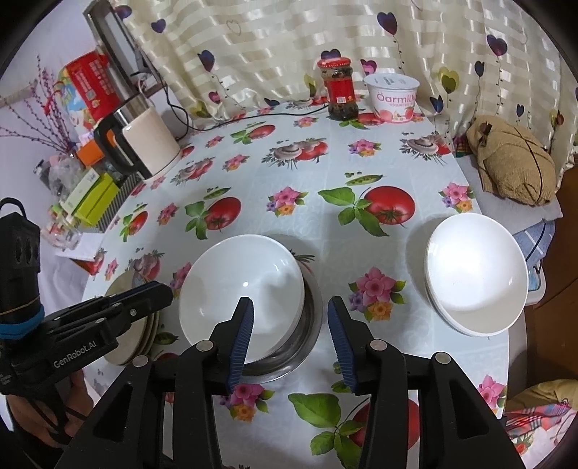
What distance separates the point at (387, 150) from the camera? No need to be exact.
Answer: 32cm
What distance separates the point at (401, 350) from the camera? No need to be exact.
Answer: 17cm
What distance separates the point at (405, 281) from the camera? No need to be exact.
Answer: 20cm
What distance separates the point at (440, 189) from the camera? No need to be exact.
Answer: 25cm
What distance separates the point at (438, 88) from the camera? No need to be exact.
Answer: 37cm
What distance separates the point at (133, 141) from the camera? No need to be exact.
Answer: 41cm
